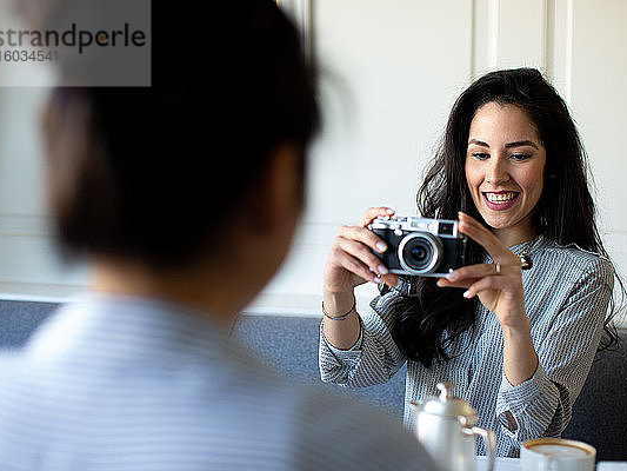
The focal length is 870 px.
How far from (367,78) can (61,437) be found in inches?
72.8

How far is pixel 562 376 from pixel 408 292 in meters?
0.34

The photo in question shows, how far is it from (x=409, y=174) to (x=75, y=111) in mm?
1752

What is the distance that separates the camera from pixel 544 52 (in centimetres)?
211

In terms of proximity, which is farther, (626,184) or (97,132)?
(626,184)

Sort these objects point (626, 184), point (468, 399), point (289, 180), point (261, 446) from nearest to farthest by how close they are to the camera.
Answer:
point (261, 446)
point (289, 180)
point (468, 399)
point (626, 184)

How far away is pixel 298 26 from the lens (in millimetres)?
563

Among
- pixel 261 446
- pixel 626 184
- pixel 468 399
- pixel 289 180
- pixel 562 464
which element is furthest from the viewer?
pixel 626 184

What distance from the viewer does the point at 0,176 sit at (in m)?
2.55

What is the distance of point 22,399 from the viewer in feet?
1.66

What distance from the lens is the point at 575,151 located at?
5.26 feet

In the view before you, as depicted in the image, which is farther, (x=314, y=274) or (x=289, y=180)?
(x=314, y=274)

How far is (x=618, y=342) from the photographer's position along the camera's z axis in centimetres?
180

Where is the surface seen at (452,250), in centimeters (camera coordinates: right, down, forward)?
(21, 2, 129)

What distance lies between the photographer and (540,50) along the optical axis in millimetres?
2111

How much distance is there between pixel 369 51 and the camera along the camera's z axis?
7.31 feet

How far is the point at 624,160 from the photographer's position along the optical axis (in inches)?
82.4

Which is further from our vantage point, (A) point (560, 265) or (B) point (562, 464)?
(A) point (560, 265)

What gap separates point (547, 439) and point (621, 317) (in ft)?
3.13

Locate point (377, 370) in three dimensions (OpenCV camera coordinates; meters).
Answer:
(0.12, 0.25, 1.58)

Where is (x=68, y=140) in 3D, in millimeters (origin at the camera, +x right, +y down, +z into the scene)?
(-145, -56, 517)

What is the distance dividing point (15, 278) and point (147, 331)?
220 centimetres

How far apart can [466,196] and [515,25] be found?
2.19 ft
